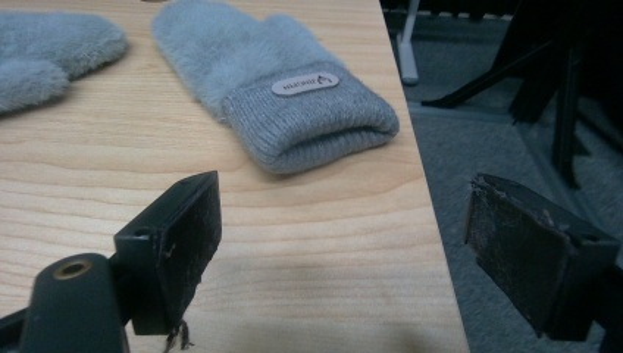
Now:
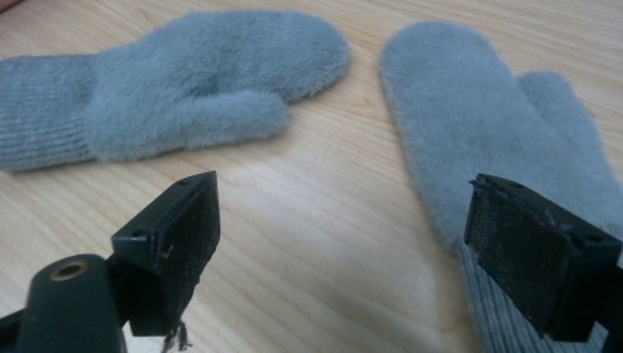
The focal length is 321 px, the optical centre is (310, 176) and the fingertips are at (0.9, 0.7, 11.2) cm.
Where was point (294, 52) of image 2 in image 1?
[62, 32]
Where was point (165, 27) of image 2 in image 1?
out of view
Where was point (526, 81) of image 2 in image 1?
[266, 21]
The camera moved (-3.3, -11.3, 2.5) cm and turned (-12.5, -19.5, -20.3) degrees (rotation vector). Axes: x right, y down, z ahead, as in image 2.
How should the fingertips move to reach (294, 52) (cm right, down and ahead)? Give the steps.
Same point in image 1: (62, 32)
Lens distortion: small
Corrected for the turn = (62, 32) rotated by (12.5, 19.5, 20.3) degrees = (252, -90)
Shift in y = -90 - 52 = -142 px
Pixels from centre = -90 - 176 = -266 px
Depth = (focal length · move down - pixels from centre · move ahead) / shift = (321 · (-11.3) - (-266) · 2.5) / (-142) = (-3627.3 - (-665)) / (-142) = -2962.3 / (-142) = 20.9 cm
Right of the camera = (x - centre x) · depth / focal length = (294 - 310) · 20.9 / 321 = -1.0 cm
Down from the camera = (y - centre y) · depth / focal length = (52 - 176) · 20.9 / 321 = -8.1 cm
From the fingertips = (right, down, depth) - fingertips = (-1.0, -8.1, 20.9) - (0.9, 0.7, 11.2) = (-1.9, -8.8, 9.7) cm
Between the fingers? no
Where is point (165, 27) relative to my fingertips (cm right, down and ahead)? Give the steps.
Same point in image 1: out of view, so can't triangulate
Depth by eye ≈ 21.3 cm
Right of the camera ≈ -9.8 cm
Down from the camera ≈ -10.0 cm
From the fingertips = (right, down, depth) - fingertips = (-9.8, -10.0, 21.3) - (0.9, 0.7, 11.2) = (-10.7, -10.7, 10.1) cm
Between the fingers? no
